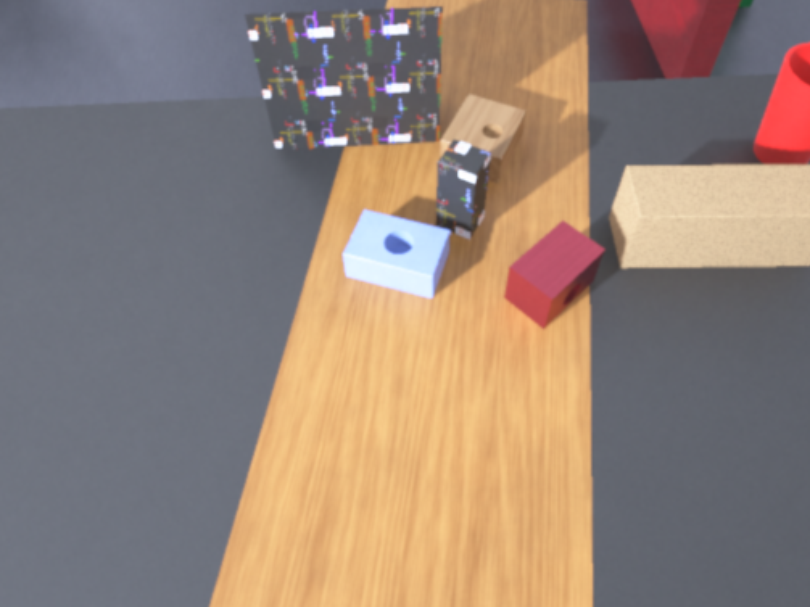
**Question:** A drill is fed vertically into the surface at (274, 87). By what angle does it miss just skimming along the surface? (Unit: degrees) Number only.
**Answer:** 0

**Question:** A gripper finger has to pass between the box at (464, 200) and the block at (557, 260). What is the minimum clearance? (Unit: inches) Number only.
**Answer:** 2

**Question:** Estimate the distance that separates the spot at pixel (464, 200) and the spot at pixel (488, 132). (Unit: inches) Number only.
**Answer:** 4

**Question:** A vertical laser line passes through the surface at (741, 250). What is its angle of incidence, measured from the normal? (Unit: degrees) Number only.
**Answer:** 90

